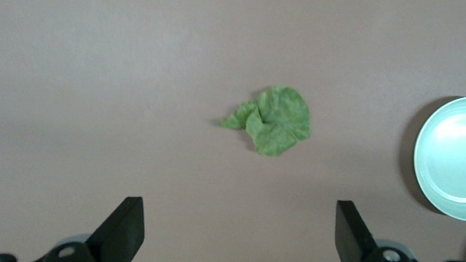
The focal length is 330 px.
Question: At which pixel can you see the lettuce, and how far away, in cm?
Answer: 272,122, 52 centimetres

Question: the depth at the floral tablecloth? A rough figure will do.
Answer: not visible

